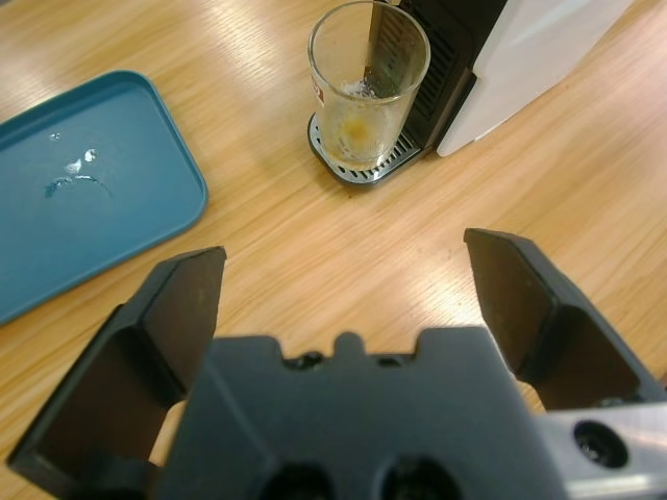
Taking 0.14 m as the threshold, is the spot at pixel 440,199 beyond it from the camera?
yes
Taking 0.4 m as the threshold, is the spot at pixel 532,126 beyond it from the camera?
no
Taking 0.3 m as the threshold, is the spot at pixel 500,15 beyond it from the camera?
no
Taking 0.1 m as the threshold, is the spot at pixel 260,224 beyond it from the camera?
yes
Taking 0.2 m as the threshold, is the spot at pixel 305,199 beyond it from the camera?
yes
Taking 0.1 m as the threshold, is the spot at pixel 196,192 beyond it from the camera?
yes
